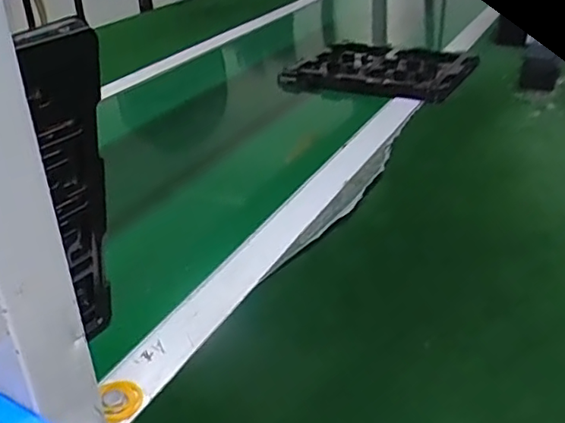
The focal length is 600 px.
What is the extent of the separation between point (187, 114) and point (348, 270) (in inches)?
24.54

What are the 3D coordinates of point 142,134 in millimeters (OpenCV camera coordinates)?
(-256, -141, 1097)

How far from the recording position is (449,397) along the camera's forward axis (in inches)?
15.39

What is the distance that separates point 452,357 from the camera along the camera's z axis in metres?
0.41

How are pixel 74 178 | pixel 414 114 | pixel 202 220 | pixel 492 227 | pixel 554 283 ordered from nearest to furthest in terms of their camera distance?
pixel 74 178 < pixel 554 283 < pixel 492 227 < pixel 414 114 < pixel 202 220

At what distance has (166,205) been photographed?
1.11 m

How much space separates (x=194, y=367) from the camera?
0.42 metres

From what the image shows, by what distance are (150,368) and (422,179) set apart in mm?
341

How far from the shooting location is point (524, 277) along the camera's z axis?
49.8cm

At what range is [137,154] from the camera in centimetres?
110.7

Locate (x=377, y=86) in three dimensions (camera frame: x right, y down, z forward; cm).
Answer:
(13.9, -18.4, 88.4)

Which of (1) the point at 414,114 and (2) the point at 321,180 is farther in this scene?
(1) the point at 414,114

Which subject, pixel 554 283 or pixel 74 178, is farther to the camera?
pixel 554 283

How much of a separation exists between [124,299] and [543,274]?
0.85 m

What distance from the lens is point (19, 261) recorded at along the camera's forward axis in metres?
0.28

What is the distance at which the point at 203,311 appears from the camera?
18.73 inches

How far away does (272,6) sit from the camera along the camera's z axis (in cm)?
142.8

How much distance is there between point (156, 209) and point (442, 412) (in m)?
0.82

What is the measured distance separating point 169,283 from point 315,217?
607mm

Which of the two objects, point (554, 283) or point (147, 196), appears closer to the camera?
point (554, 283)

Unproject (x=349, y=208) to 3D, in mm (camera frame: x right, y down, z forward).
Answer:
(66, -3, 592)

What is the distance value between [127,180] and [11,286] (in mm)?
870

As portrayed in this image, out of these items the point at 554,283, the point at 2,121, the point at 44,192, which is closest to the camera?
the point at 2,121
